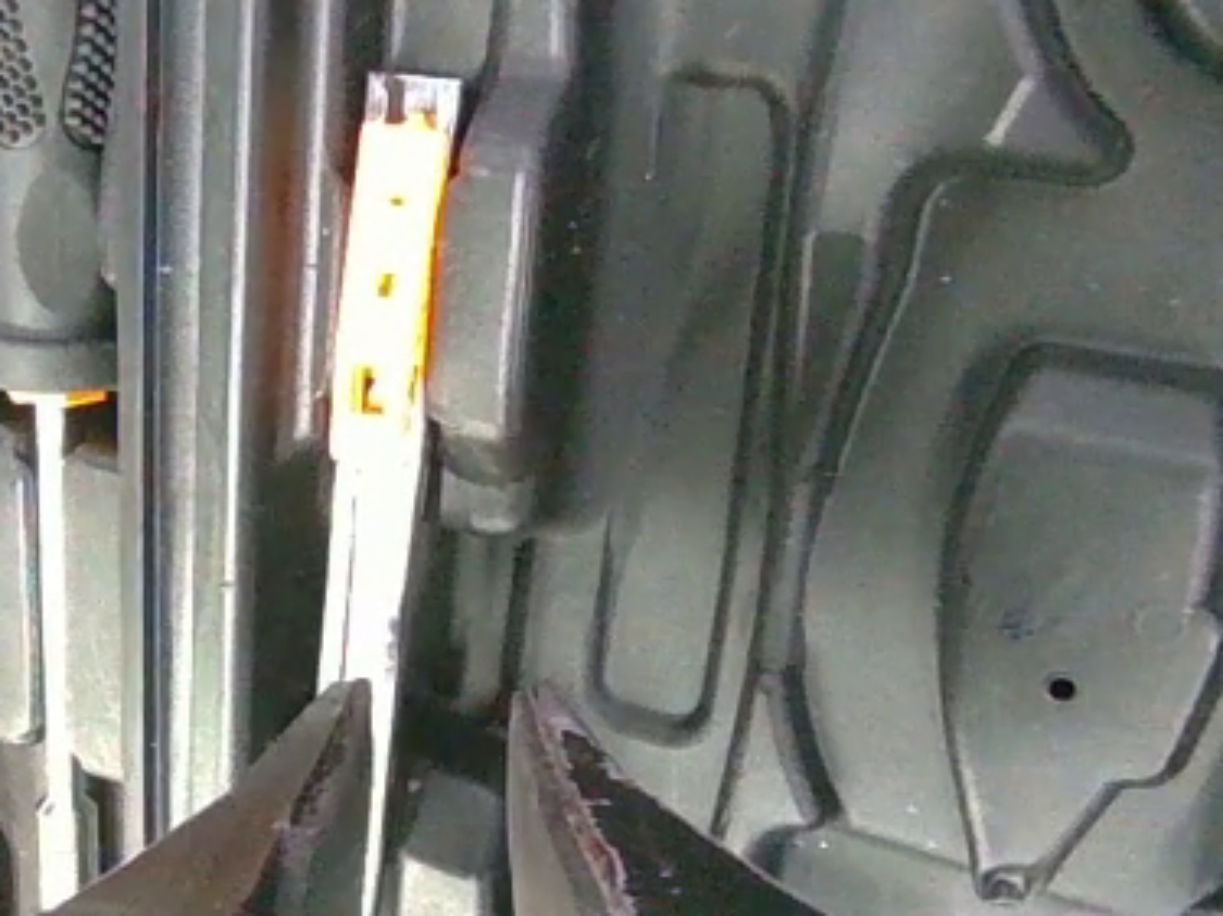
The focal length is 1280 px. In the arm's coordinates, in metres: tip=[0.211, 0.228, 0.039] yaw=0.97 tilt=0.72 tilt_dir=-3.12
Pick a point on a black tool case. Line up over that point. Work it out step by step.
Black tool case: pixel (950, 373)
Where the gripper would land: (528, 637)
Error right in the picture ≈ 0.050 m
Error up in the picture ≈ 0.040 m
Picture right, in the arm's axes = (cos(yaw), sin(yaw)) = (cos(0.97), sin(0.97)) = (0.565, 0.825)
Picture up, in the arm's axes = (-sin(yaw), cos(yaw)) = (-0.825, 0.565)
Move = error right × picture right + error up × picture up = 0.050 × (0.565, 0.825) + 0.040 × (-0.825, 0.565) = (-0.005, 0.064) m
Goal = tip + move = (0.211, 0.228) + (-0.005, 0.064) = (0.206, 0.292) m
Length of the move = √((-0.005)² + 0.064²) = 0.064 m
Lined up to begin with (within 0.02 m)? 0.064 ≥ 0.02, so no
